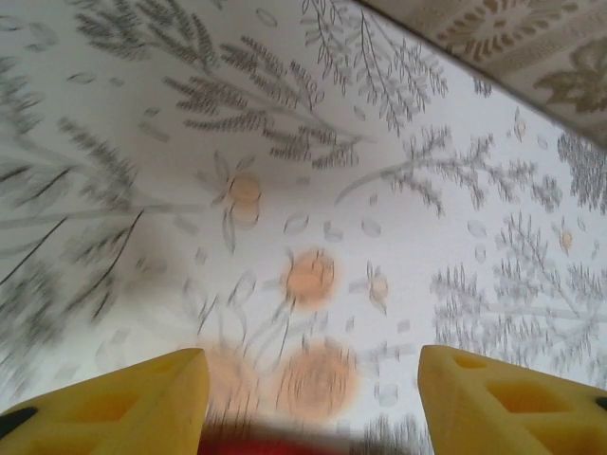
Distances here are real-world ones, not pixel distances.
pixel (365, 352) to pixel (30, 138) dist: 13.0cm.
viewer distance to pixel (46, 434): 5.8cm.
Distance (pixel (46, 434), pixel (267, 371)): 7.6cm.
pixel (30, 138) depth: 10.1cm.
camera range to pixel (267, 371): 12.7cm.
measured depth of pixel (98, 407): 7.2cm.
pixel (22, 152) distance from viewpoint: 10.0cm.
